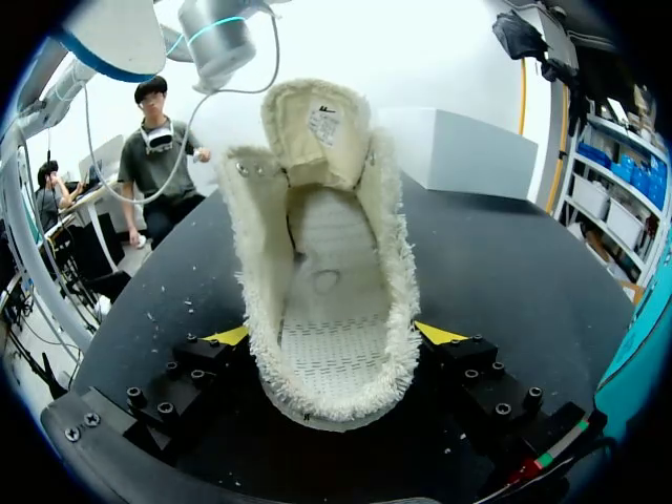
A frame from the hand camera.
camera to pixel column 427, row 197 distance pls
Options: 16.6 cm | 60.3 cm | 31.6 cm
31.6 cm
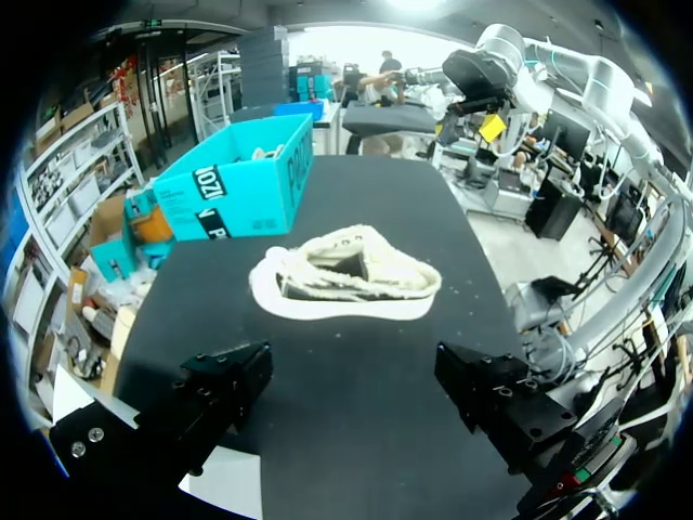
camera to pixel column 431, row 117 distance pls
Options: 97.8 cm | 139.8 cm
139.8 cm
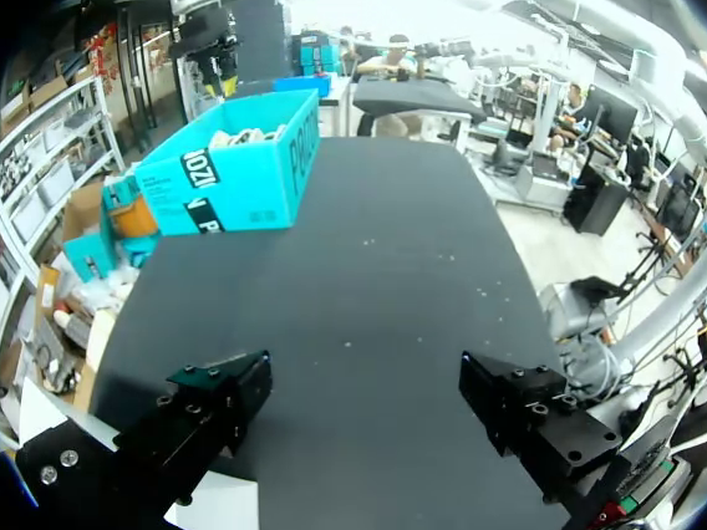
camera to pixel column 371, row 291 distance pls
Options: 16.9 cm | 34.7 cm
34.7 cm
